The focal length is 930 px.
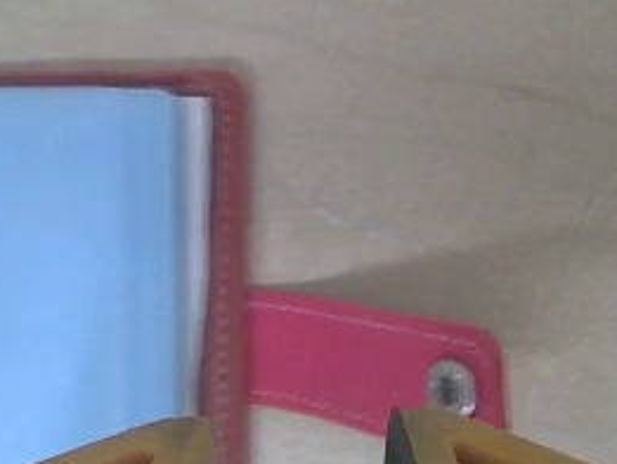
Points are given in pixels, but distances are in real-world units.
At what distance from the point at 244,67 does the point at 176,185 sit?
2.6 cm

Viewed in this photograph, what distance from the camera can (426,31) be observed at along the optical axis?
169mm

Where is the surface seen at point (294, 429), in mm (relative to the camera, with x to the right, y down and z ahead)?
(-3, 37, 183)

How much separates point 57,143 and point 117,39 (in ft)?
0.08

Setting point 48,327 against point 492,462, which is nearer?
point 492,462

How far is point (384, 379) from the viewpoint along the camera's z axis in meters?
0.17

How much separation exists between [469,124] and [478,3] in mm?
22

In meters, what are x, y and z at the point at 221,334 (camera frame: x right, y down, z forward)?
(-0.017, 0.019, 0.180)

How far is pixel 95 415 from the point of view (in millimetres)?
185

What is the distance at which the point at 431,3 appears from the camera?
168 mm

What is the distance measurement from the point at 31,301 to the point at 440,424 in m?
0.12

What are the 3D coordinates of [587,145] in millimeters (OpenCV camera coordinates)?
(50, -16, 166)

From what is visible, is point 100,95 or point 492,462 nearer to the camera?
point 492,462

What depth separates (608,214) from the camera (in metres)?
0.17

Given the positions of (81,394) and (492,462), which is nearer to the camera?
(492,462)

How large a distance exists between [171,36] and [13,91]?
3.3cm

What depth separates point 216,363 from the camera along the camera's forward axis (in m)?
0.18

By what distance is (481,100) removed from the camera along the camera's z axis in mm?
168

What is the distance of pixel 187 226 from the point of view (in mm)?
179

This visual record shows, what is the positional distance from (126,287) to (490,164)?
0.07 metres

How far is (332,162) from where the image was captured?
17.5cm
